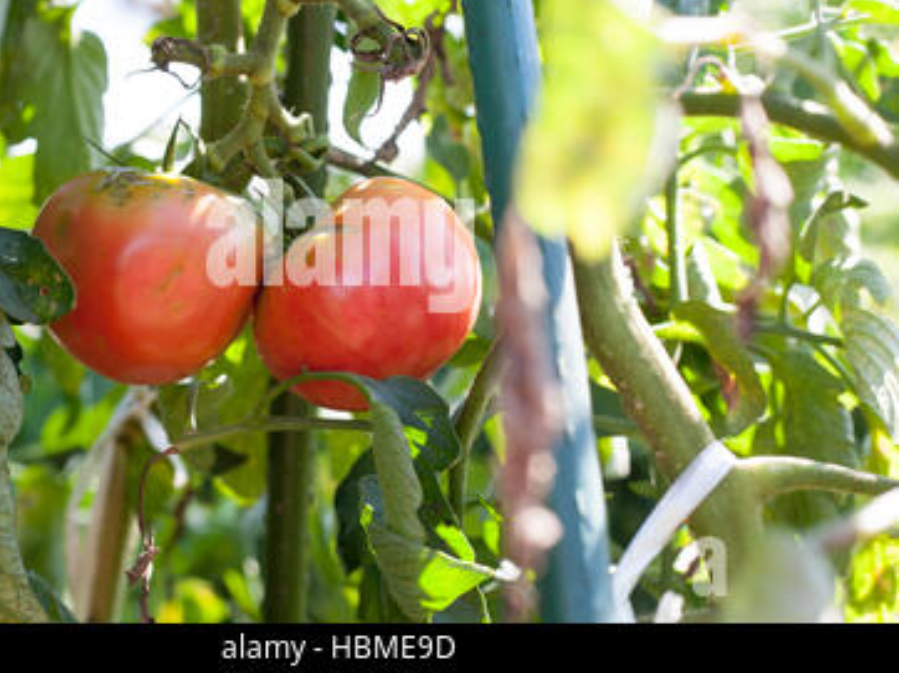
depth check: the ripe tomato at column 371, row 291 vs the surface at column 599, row 185, which is farther
=> ripe tomato at column 371, row 291
Is the surface at column 512, row 43 more than 100 cm from where the picture was taken?
=> no
is the surface at column 485, row 90 closer than 20 cm to the camera
=> no
Please determine how far apart the ripe tomato at column 371, row 291 and the surface at column 485, row 90 are. Use centimetres. Leave out the unit.
=> 14.0
